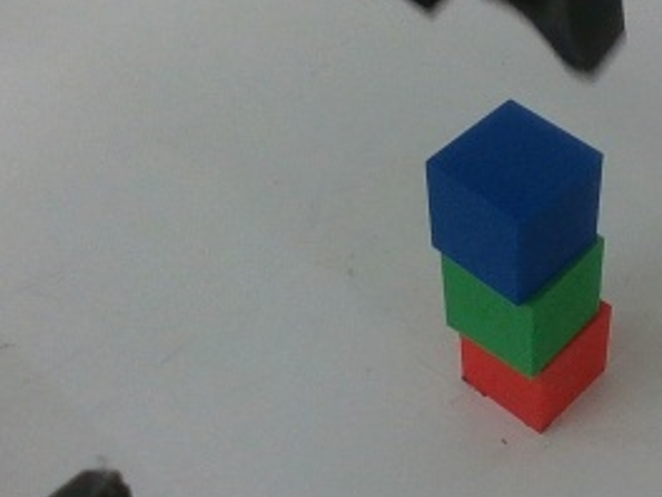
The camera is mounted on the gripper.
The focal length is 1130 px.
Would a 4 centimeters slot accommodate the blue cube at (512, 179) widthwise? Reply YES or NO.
NO
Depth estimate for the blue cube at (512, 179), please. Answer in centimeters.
43.5 centimeters
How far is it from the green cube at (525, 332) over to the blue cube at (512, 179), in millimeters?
73 millimeters
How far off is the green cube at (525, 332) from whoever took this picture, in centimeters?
47.4 centimeters
